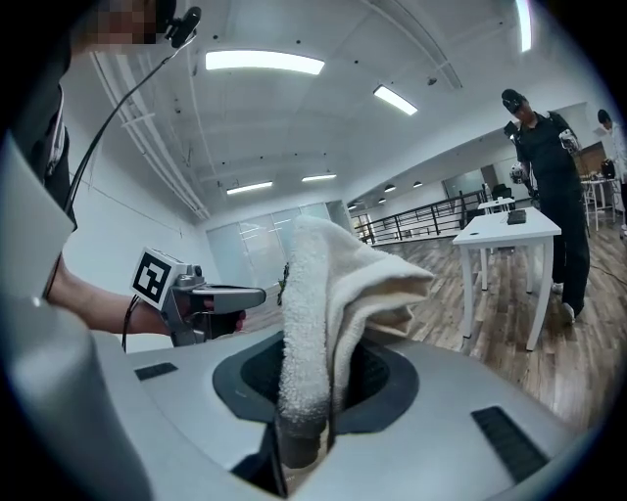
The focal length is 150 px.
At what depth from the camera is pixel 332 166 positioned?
5.005 meters

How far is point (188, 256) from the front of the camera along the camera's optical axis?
2756 mm

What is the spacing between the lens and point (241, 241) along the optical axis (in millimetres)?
4400

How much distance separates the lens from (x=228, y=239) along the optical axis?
13.913 ft

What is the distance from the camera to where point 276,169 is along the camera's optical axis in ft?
13.743

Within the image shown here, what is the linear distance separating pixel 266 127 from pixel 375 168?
3.504 m

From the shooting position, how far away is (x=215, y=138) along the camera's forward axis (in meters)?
2.320

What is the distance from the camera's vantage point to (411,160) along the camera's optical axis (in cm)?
324.6

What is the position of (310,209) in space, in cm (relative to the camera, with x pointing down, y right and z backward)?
(-153.9, -19.4, -538.4)

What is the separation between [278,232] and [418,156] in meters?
4.780

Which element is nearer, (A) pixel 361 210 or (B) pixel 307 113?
(B) pixel 307 113

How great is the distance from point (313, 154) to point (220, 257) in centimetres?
438.8

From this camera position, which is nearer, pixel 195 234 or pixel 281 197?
pixel 195 234

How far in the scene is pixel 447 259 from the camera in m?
2.022

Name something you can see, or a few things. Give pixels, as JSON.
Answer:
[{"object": "cloth", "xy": [328, 293]}]

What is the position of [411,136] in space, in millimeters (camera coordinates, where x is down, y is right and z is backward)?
(-3074, 2586, -2939)

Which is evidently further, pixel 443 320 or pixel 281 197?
pixel 281 197

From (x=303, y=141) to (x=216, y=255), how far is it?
166.19 inches
